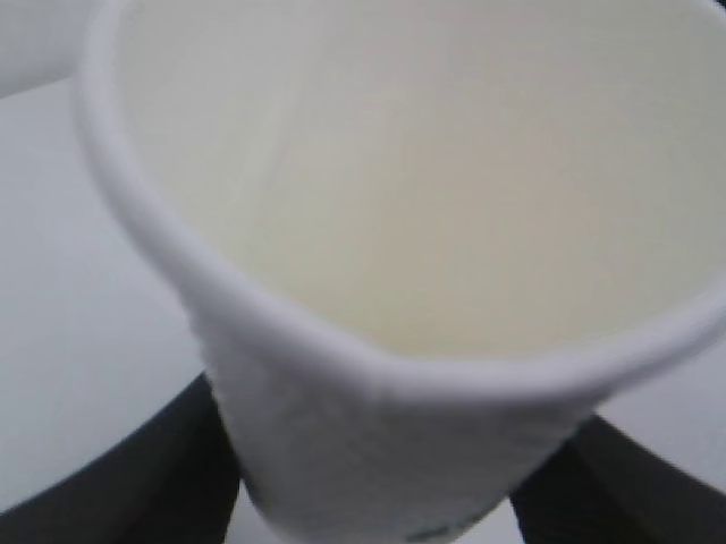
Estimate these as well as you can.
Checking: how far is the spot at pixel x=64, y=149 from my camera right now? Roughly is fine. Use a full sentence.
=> The z-distance from the camera to the spot at pixel x=64, y=149 is 337 millimeters.
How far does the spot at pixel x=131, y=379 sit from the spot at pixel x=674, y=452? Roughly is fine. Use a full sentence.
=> Going straight from the spot at pixel x=674, y=452 to the spot at pixel x=131, y=379 covers 217 millimeters.
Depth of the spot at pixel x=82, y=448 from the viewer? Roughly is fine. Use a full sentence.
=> The z-distance from the camera to the spot at pixel x=82, y=448 is 201 millimeters.
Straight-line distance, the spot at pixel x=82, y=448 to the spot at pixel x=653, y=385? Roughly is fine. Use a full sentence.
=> The vector from the spot at pixel x=82, y=448 to the spot at pixel x=653, y=385 has a length of 231 millimeters.
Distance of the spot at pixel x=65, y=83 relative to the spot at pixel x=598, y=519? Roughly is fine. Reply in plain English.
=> Straight-line distance, the spot at pixel x=598, y=519 to the spot at pixel x=65, y=83: 434 millimeters.
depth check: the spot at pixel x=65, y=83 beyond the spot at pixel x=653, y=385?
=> yep
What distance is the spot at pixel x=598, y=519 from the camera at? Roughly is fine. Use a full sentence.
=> Measured from the camera, the spot at pixel x=598, y=519 is 75 millimeters away.
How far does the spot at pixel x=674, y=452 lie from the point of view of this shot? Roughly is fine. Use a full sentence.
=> Along the camera's viewing axis, the spot at pixel x=674, y=452 is 221 millimeters out.
